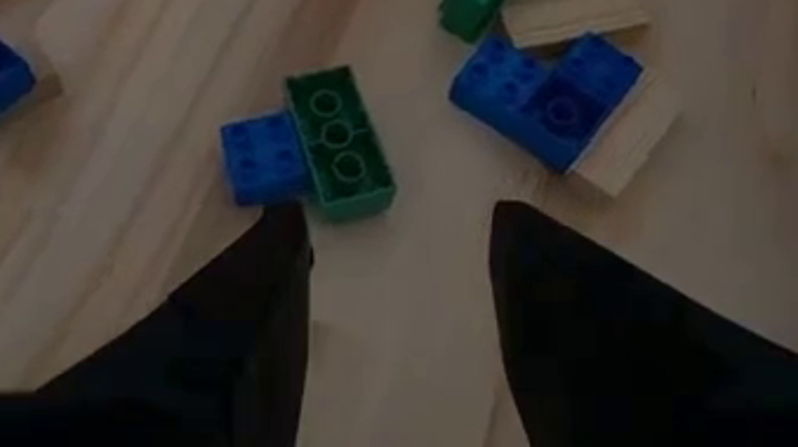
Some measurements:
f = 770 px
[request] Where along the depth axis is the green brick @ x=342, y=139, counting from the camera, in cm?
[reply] About 33cm.
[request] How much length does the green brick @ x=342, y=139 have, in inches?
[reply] About 3in.
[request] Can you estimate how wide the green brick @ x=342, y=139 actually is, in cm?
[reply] About 3cm.
